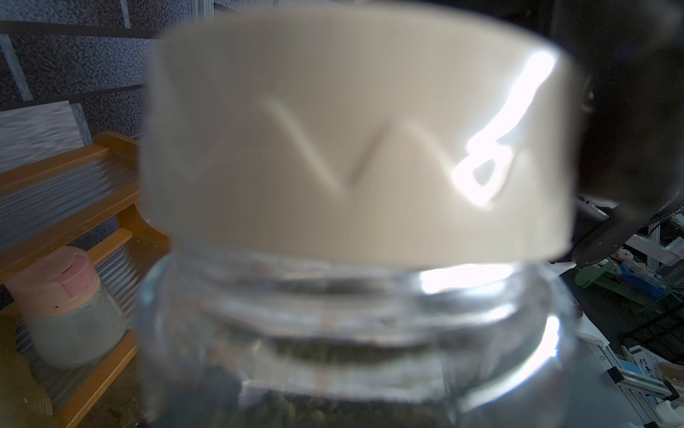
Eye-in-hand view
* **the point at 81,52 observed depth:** 36.9 cm
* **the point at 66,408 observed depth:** 22.2 cm
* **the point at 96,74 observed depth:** 39.7 cm
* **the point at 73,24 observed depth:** 35.0 cm
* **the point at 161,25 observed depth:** 48.1 cm
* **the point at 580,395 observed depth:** 56.7 cm
